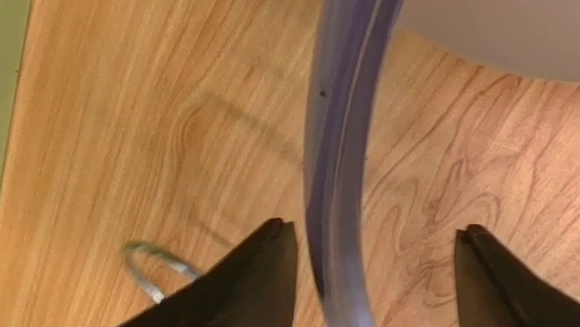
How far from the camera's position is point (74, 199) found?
0.846 ft

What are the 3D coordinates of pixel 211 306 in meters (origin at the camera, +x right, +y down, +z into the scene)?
(-0.011, 0.021, 0.102)

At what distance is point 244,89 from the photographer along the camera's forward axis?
0.699ft

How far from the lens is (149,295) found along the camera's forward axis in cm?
26.4

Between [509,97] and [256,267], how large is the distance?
97mm

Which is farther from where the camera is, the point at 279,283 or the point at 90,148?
the point at 90,148

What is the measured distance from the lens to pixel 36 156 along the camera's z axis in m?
0.256

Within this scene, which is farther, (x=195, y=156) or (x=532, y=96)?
(x=195, y=156)

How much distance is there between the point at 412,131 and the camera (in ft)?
0.647

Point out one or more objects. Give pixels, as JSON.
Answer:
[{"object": "lavender hanger", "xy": [367, 20]}]

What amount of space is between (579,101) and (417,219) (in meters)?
0.060

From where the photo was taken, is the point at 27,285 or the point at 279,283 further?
the point at 27,285

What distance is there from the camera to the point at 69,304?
282 millimetres

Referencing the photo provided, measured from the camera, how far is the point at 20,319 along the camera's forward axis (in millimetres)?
297

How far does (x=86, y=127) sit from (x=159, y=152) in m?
0.028

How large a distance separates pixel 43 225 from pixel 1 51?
0.068 metres

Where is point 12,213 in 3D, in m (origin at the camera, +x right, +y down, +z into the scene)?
(-0.102, 0.019, 0.273)

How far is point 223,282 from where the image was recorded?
11.3cm
